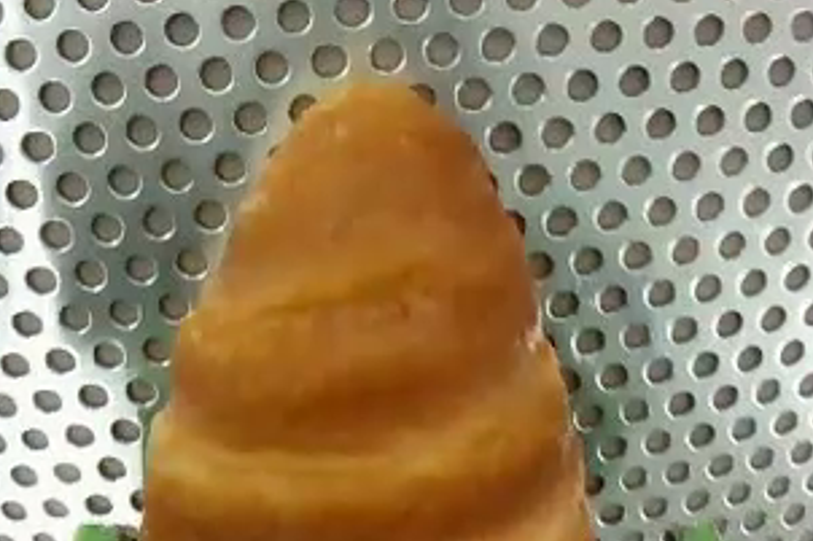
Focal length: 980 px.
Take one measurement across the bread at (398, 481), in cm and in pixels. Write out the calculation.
Real size ≈ 5.9 cm
Edge pixels: (144, 481), (585, 481)
Size in the image = 585 - 144 = 441 px
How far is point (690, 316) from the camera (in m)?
0.156
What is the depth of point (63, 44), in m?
0.135
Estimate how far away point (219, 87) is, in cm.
14.0
